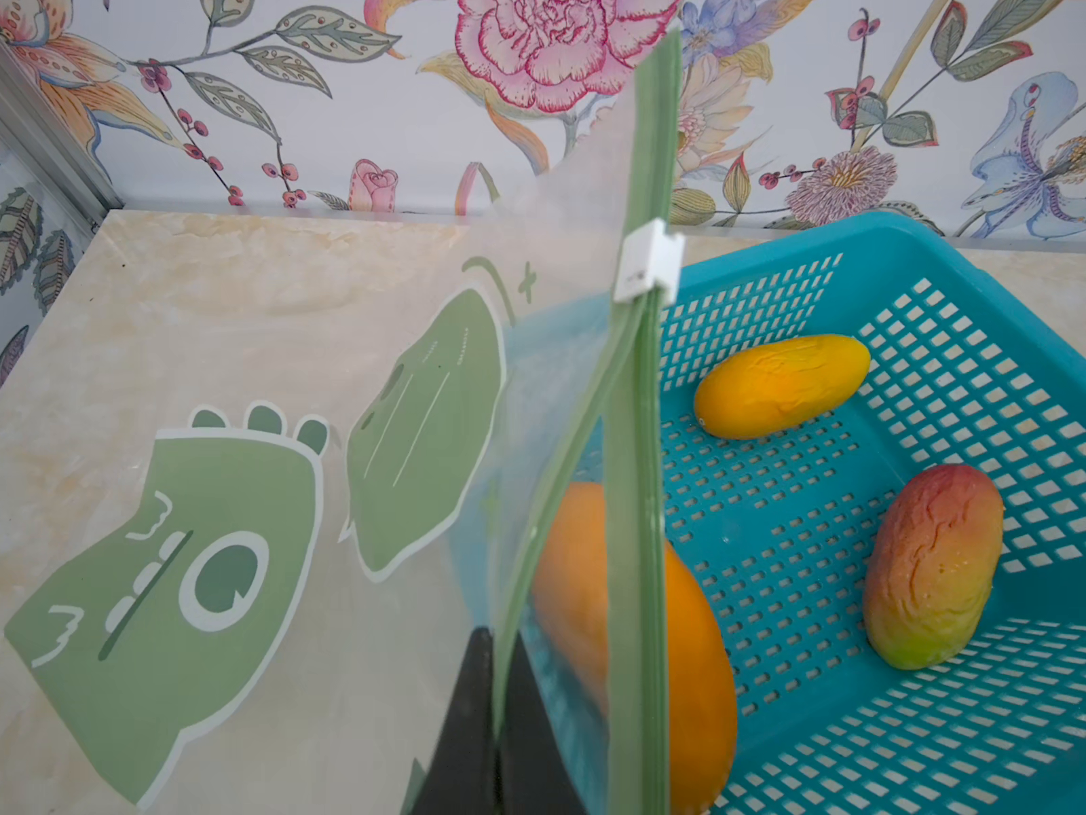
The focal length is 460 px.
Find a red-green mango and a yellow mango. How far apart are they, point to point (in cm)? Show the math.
Red-green mango: pixel (933, 565), depth ≈ 24.6 cm
Yellow mango: pixel (782, 384), depth ≈ 29.5 cm
Offset in the image plane ≈ 10.6 cm
Depth offset = 29.5 − 24.6 = 4.9 cm
Straight-line distance = √(offset in the image plane² + depth offset²) = √(10.6² + 4.9²) = 11.7 cm
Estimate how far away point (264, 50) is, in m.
0.348
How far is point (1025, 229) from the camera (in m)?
0.471
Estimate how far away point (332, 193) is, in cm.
44.9
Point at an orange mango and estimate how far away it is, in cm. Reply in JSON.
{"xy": [692, 676], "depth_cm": 20.5}
